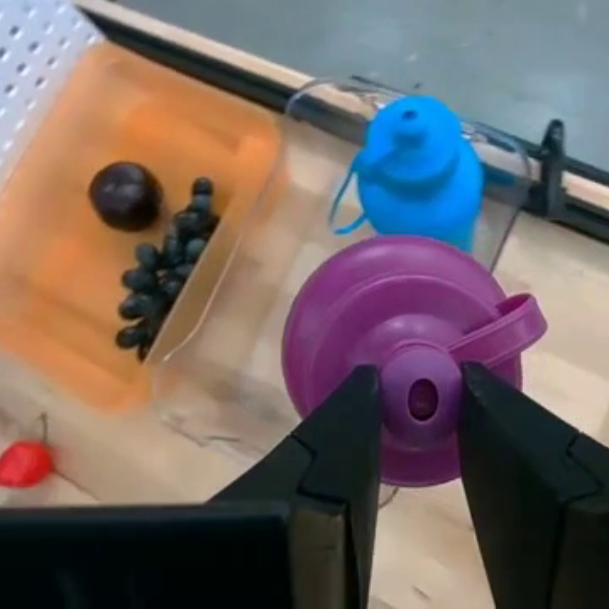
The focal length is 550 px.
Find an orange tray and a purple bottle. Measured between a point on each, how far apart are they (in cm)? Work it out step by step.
Orange tray: pixel (34, 293), depth ≈ 49.0 cm
Purple bottle: pixel (403, 307), depth ≈ 12.5 cm
Gap across the image ≈ 31.2 cm
Depth gap = 49.0 − 12.5 = 36.5 cm
Straight-line distance = √(gap across the image² + depth gap²) = √(31.2² + 36.5²) = 48.0 cm
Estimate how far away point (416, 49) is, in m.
1.415
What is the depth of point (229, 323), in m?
0.460
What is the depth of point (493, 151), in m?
0.443
